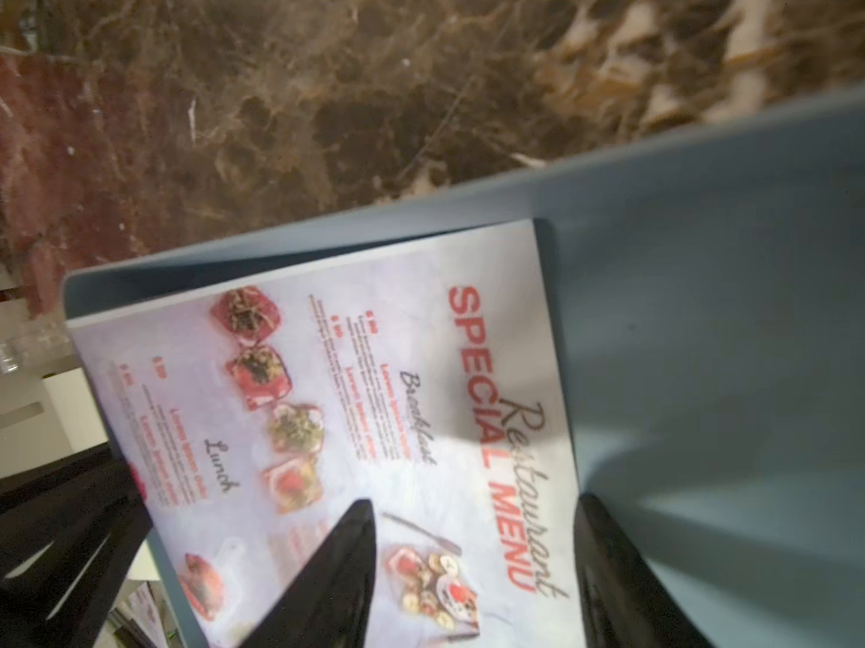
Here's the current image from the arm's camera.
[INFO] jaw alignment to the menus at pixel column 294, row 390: 54 mm to the left, 12 mm up
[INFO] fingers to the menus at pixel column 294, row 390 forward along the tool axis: 29 mm
